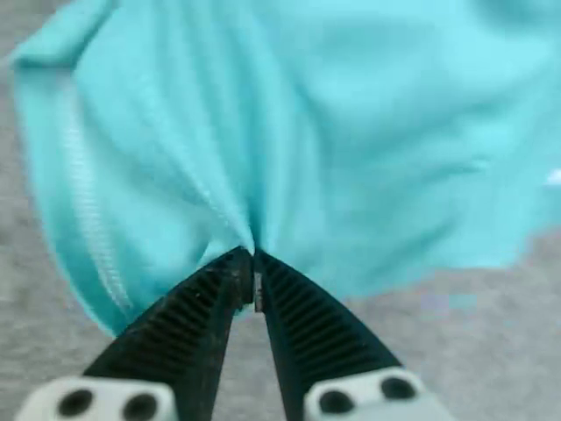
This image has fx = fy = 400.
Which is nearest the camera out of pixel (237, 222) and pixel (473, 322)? Pixel (237, 222)
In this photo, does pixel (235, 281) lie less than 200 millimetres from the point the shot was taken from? Yes
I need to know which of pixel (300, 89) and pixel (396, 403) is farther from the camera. Pixel (300, 89)
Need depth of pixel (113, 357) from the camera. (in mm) ~85 millimetres
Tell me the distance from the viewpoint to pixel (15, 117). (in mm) ~113 millimetres
